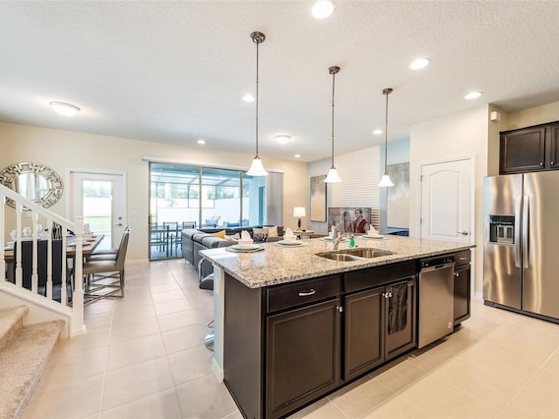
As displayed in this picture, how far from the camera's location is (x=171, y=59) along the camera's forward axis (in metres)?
2.51

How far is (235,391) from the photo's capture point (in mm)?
1697

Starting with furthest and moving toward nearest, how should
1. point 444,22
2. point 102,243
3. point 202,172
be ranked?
point 202,172, point 102,243, point 444,22

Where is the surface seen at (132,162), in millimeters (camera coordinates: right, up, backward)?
(-3330, 1055, -5579)

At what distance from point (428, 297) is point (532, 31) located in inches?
94.8

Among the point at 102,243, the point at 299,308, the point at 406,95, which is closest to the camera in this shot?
the point at 299,308

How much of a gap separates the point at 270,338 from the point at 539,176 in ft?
12.1

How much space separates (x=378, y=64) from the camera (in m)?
2.58

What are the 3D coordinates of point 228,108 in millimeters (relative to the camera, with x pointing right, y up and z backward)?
(-775, 1540, -3780)

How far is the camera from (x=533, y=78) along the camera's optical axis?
2809mm

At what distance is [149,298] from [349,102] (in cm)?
402

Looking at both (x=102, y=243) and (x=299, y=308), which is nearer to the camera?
(x=299, y=308)

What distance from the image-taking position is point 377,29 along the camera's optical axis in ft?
6.82

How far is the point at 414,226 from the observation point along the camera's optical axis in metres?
4.39

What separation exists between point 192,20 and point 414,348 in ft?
11.0

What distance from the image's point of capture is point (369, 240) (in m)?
3.08

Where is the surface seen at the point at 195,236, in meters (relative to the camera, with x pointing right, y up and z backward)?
(-1.60, -0.52, -4.71)

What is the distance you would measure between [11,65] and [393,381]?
187 inches

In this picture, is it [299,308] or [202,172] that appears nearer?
[299,308]

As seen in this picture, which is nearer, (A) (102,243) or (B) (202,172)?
(A) (102,243)

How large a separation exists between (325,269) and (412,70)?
247 centimetres

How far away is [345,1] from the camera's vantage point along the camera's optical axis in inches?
70.4

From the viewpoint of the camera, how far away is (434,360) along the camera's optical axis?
2174mm
